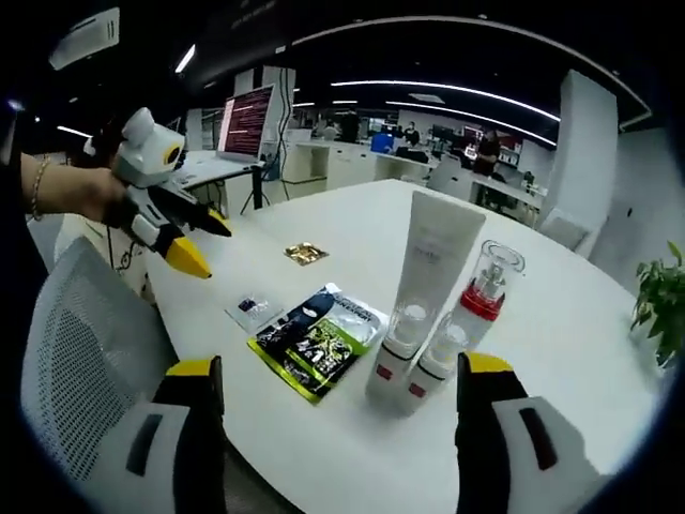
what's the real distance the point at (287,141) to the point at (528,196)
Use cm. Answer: The direct distance between the point at (287,141) and the point at (528,196) works out to 367.7cm.
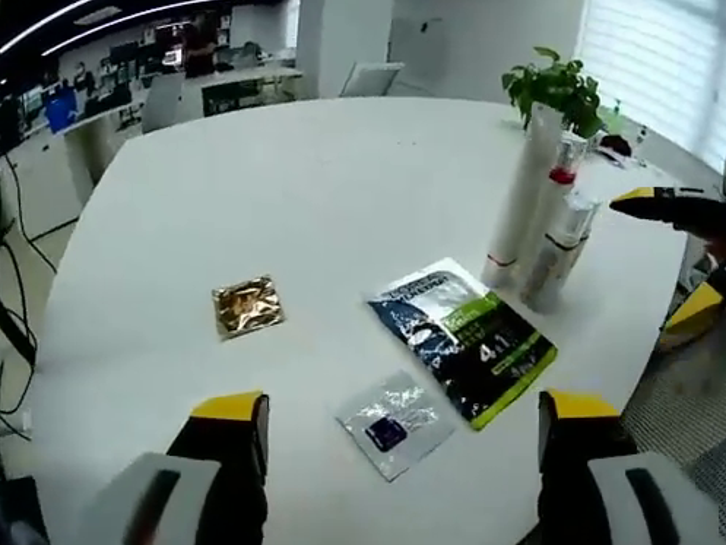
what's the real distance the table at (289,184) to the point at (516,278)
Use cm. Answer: The direct distance between the table at (289,184) and the point at (516,278) works out to 35.6cm.
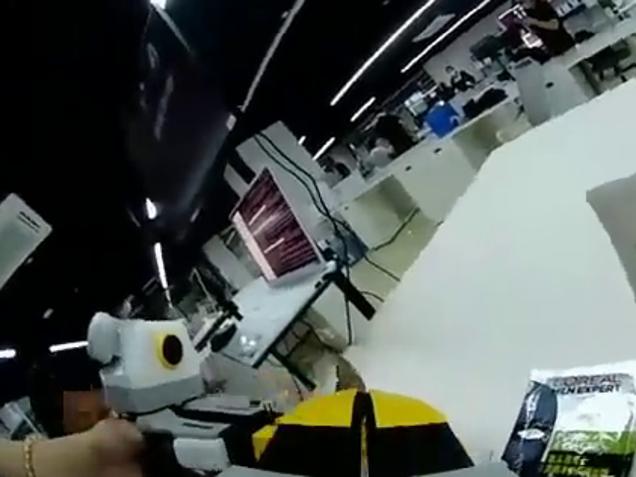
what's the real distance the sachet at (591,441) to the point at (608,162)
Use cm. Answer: The direct distance between the sachet at (591,441) and the point at (608,162) works out to 49.4cm.
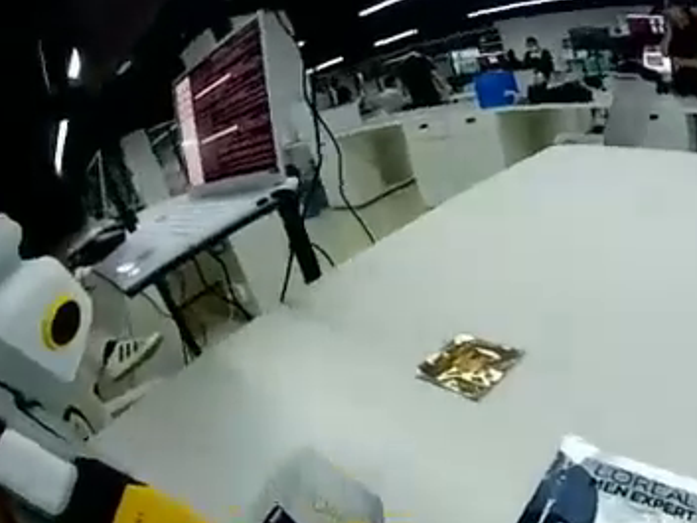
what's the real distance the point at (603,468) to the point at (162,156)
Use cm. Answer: The direct distance between the point at (603,468) and the point at (162,156) works out to 539.8cm.
